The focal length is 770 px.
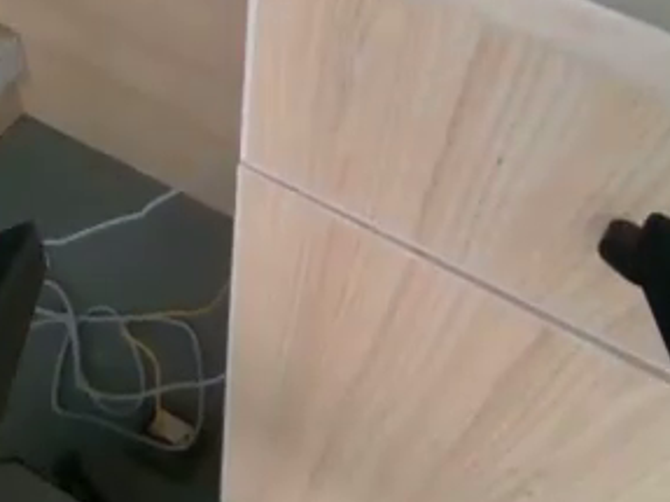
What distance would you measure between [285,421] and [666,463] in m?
0.277

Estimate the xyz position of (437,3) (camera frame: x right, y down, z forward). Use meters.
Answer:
(0.033, -0.082, 0.256)

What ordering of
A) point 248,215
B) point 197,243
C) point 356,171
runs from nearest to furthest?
point 356,171 < point 248,215 < point 197,243

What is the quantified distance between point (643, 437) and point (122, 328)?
905mm

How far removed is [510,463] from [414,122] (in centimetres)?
25.7

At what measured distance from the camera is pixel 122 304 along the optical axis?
1.174 metres

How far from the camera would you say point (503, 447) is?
46.0 cm

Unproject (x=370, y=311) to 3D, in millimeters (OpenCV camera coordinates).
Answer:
(19, 34, 424)

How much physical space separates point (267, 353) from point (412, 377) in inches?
4.36

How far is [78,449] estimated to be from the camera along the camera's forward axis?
105.9 centimetres

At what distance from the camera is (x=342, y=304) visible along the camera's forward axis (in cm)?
43.4

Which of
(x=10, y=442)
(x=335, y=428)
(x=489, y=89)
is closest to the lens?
(x=489, y=89)

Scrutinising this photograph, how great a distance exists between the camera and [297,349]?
0.490 m

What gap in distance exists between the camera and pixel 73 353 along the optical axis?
113.2 centimetres

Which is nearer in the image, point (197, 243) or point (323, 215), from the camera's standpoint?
point (323, 215)

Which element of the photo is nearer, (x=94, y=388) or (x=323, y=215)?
(x=323, y=215)

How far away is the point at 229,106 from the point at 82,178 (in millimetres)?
351

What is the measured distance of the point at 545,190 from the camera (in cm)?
30.2

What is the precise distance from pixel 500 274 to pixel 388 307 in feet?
0.256

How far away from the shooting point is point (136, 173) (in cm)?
129.1

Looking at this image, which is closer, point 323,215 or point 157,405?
point 323,215

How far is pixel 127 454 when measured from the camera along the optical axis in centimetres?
106.1

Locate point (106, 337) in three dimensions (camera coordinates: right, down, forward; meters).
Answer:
(-0.354, 0.134, 1.148)
